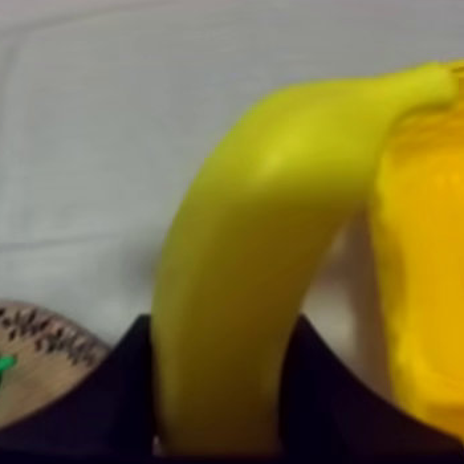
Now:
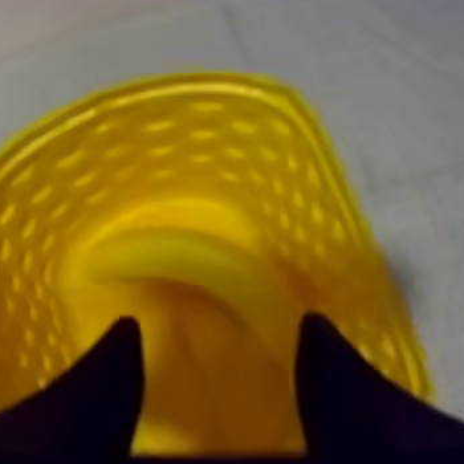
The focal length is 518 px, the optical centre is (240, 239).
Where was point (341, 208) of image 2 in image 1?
out of view
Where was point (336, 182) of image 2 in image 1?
out of view
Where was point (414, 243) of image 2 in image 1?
out of view
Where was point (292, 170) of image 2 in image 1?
out of view
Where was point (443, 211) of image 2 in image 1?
out of view
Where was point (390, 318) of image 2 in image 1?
out of view
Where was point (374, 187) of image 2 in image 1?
out of view
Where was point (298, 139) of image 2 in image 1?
out of view
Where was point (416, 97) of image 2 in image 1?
out of view
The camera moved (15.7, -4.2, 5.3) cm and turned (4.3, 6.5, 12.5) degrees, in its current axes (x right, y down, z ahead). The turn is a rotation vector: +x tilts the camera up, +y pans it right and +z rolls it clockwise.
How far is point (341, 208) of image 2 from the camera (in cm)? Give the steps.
Same point in image 1: out of view, so can't triangulate
Estimated depth: about 23.1 cm
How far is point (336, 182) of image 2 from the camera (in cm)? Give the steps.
Same point in image 1: out of view, so can't triangulate
Estimated depth: about 22.8 cm
